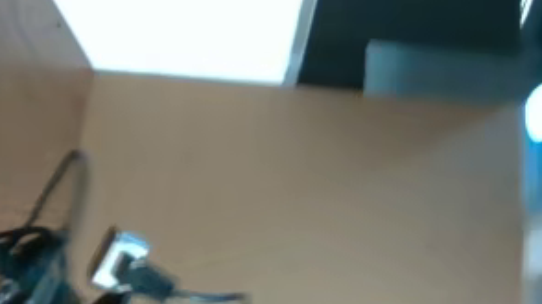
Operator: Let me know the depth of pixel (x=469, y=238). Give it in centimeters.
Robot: roughly 95.2 centimeters
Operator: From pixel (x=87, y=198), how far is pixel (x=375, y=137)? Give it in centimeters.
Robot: roughly 47.2 centimeters
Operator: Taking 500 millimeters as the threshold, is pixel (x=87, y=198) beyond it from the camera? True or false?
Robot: true
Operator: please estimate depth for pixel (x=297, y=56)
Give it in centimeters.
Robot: roughly 92.3 centimeters
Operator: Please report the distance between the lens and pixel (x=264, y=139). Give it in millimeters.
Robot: roughly 969 millimeters
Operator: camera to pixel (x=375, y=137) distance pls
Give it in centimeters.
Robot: roughly 97.3 centimeters
